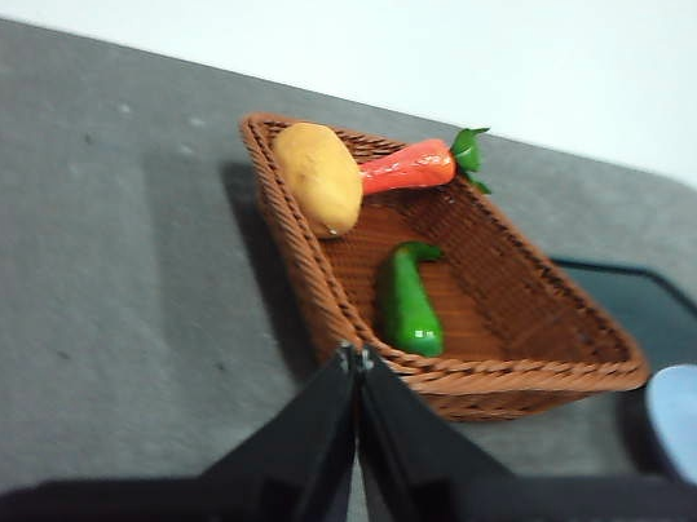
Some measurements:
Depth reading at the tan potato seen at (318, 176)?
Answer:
about 39.0 cm
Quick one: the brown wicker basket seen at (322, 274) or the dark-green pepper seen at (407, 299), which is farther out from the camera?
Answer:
the dark-green pepper
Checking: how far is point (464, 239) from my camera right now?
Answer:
about 45.7 cm
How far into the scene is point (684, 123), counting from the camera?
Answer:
about 100.3 cm
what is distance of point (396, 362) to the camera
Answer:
about 25.3 cm
